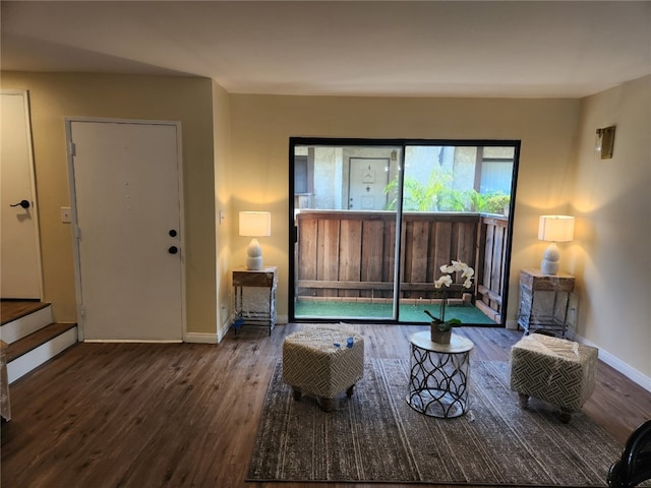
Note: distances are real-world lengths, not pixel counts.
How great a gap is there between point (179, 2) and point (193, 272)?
2296mm

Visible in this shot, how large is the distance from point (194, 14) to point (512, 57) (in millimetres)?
2163

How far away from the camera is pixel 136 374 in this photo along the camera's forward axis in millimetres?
2988

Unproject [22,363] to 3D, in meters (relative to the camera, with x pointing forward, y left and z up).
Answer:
(2.90, 2.39, -0.94)

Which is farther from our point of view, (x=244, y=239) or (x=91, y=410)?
(x=244, y=239)

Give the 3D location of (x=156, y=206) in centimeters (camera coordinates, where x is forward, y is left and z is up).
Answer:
(343, 158, 35)

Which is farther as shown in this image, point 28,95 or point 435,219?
point 435,219

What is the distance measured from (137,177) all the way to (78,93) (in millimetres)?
887

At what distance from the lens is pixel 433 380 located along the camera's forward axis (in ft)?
9.60

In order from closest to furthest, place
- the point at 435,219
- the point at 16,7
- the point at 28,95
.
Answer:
the point at 16,7 < the point at 28,95 < the point at 435,219

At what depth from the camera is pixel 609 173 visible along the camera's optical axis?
11.2 feet

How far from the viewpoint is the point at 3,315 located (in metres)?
3.12

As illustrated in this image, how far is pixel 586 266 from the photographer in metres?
3.69

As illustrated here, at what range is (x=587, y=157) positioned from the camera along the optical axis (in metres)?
3.73

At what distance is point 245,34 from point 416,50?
1.16 m

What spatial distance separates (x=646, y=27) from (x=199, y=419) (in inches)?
143

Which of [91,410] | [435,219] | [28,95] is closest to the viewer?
[91,410]

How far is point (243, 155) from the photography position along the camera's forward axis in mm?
3990

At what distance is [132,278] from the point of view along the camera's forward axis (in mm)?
3504

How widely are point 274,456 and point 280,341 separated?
1716 mm

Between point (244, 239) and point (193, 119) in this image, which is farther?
point (244, 239)

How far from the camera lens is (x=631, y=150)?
316 cm

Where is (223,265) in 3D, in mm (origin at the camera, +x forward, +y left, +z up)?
(3812, 1060, -227)
